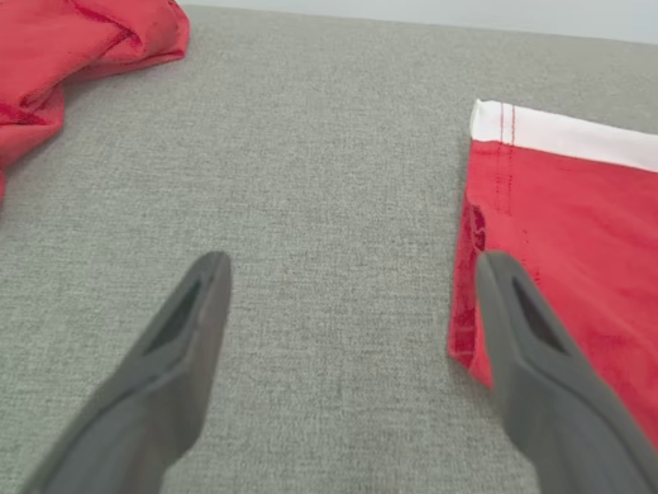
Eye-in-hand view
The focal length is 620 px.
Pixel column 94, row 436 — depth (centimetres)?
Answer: I'd estimate 7.0 centimetres.
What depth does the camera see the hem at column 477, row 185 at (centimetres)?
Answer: I'd say 24.5 centimetres.
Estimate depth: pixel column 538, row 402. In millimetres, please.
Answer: Close to 80 millimetres.
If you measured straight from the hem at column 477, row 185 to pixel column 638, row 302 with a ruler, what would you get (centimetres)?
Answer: Looks like 7.2 centimetres.
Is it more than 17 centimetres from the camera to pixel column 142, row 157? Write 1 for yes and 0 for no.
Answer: 1
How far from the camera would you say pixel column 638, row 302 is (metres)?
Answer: The depth is 0.209 metres.
